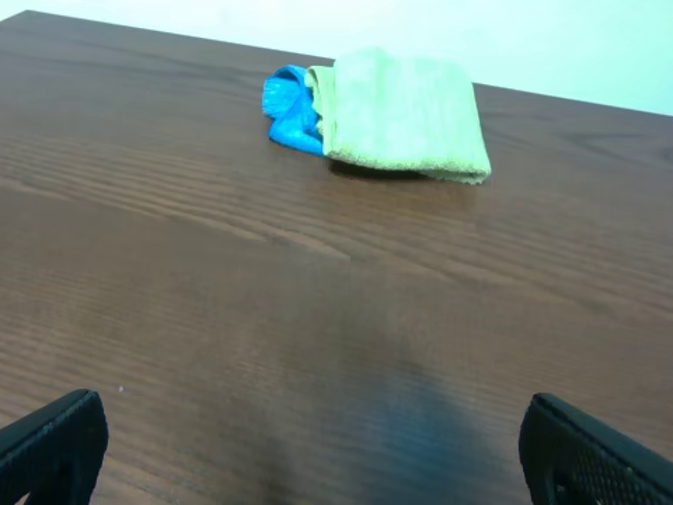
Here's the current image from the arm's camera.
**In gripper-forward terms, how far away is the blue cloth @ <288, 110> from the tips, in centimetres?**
36.9 cm in the pointing direction.

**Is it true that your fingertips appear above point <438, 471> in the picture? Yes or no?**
Yes.

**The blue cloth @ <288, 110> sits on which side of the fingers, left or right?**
Easy: left.

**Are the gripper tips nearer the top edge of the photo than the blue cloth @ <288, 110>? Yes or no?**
No.

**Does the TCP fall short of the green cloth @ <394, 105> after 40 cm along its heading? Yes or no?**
No.

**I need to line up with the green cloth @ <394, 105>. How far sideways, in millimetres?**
It's 71 mm right.

